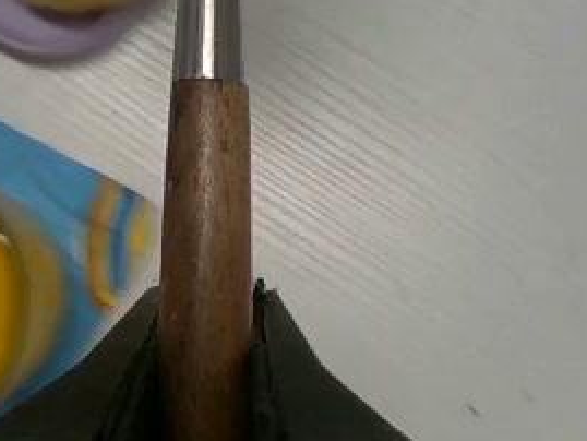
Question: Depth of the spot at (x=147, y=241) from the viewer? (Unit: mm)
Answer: 320

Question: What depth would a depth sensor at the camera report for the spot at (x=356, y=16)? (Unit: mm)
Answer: 328

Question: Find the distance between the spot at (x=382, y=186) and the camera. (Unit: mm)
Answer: 326

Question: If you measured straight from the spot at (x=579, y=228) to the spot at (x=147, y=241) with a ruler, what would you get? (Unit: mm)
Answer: 164

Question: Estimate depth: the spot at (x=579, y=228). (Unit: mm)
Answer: 329

